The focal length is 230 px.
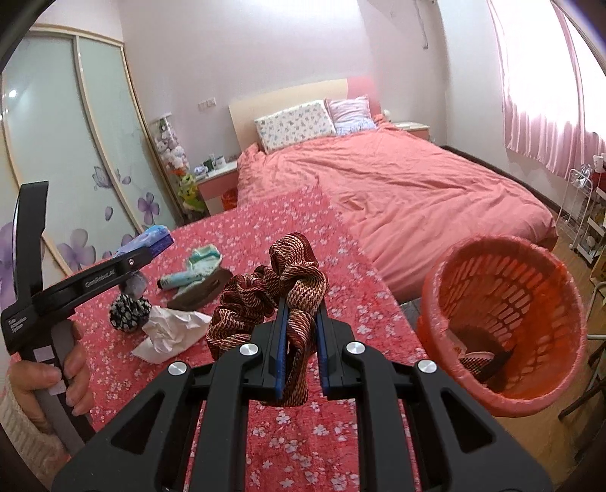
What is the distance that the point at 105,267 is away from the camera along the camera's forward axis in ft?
0.40

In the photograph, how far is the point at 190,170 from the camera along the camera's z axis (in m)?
2.07

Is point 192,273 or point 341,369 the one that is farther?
point 192,273

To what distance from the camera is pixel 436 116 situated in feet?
7.36

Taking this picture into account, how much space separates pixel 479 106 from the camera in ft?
5.47

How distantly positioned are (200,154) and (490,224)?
2337 millimetres

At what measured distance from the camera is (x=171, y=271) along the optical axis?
37.3 cm

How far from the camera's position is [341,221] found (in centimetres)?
38.2

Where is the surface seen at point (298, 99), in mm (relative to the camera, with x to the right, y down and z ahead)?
(-43, -1362, 1858)

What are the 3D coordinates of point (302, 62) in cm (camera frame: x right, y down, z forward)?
(-0.8, -175.8, 171.5)

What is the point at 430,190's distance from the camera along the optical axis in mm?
904

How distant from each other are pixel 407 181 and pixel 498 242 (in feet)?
2.68

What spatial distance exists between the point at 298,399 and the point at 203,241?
0.40 metres

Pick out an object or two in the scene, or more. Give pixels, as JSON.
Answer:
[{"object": "brown woven scrunchie", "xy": [280, 291]}]

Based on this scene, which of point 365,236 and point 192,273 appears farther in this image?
point 365,236

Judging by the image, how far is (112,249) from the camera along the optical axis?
3.707 feet

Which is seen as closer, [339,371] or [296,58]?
[339,371]

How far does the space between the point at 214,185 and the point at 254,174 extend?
656mm
